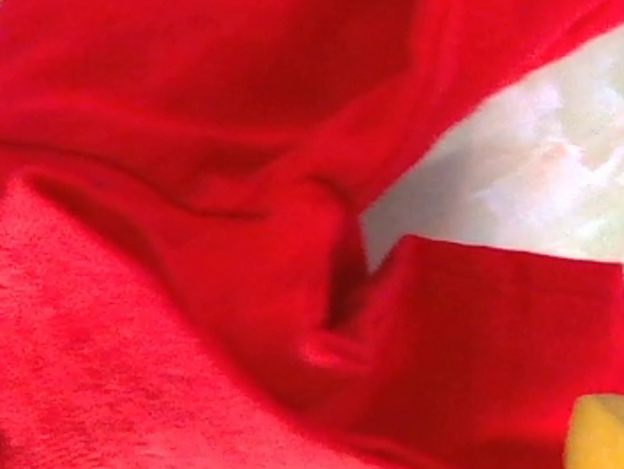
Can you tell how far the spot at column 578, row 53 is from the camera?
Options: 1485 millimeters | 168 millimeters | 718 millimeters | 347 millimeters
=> 168 millimeters
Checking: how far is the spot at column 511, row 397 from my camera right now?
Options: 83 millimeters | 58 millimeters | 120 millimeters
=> 120 millimeters
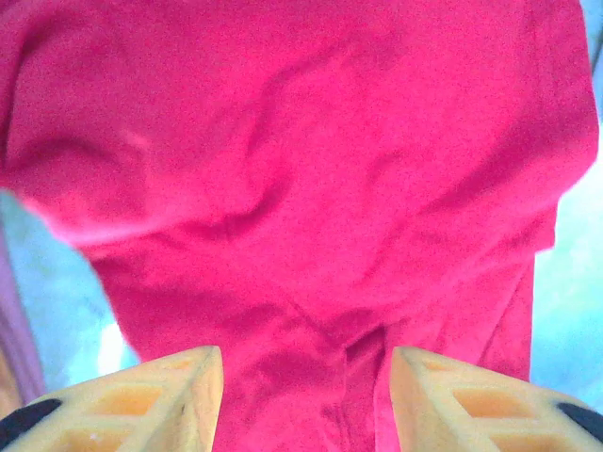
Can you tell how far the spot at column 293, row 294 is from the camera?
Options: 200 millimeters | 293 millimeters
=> 200 millimeters
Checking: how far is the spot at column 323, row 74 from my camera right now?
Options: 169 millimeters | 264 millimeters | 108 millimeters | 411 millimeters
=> 169 millimeters
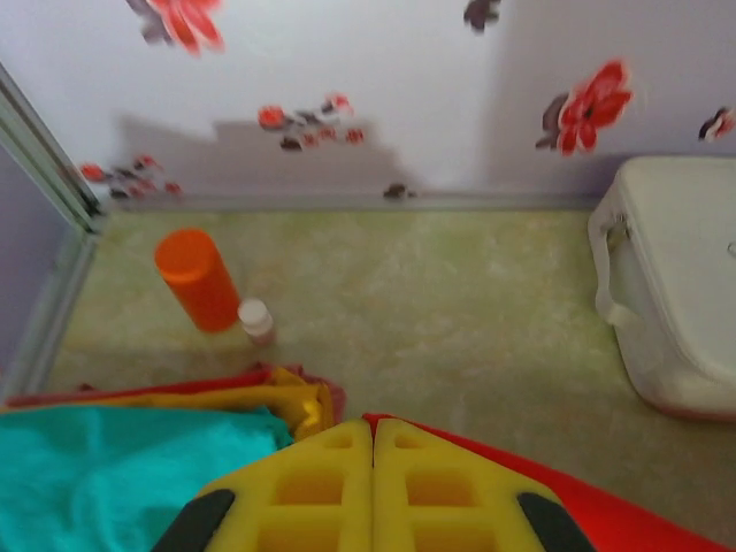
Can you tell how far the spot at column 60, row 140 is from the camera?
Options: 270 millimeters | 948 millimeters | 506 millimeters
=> 506 millimeters
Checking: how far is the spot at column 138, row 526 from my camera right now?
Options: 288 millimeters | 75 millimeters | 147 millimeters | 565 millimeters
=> 288 millimeters
